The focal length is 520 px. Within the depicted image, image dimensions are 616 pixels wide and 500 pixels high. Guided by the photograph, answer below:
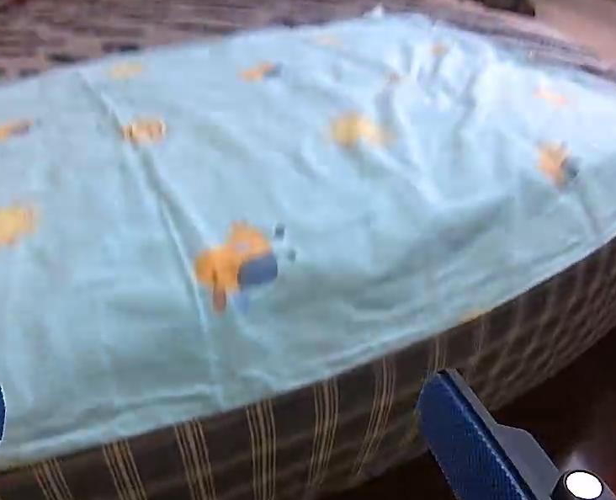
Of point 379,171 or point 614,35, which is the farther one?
point 614,35

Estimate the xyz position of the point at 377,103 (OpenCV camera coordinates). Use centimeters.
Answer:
(7.1, -14.0, 48.9)

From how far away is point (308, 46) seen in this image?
688 millimetres

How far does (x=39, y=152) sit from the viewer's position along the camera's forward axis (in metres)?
0.431

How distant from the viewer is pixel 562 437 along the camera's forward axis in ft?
2.534

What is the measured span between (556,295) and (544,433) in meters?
0.526

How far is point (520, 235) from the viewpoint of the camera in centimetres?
36.4

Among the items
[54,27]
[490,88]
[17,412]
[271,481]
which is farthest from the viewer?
[54,27]

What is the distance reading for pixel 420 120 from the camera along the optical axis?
461mm

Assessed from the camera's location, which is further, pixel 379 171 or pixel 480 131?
pixel 480 131

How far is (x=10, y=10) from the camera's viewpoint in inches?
47.62

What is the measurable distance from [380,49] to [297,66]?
0.156 m

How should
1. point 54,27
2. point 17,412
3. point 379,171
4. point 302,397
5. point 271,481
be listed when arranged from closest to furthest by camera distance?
point 17,412 < point 302,397 < point 271,481 < point 379,171 < point 54,27

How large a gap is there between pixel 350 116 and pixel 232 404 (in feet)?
0.935

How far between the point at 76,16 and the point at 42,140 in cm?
72.6

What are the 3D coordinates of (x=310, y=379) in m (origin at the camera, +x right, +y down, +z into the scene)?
(0.003, 0.073, 0.289)

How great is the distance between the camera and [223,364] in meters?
0.274

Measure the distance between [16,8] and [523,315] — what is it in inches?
59.71

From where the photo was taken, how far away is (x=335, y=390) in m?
0.300

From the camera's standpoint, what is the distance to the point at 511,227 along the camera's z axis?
0.363 metres

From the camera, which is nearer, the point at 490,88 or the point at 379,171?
the point at 379,171

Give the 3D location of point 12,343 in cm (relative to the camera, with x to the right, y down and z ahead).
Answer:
(-15.9, 5.3, 24.6)

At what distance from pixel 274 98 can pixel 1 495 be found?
429mm
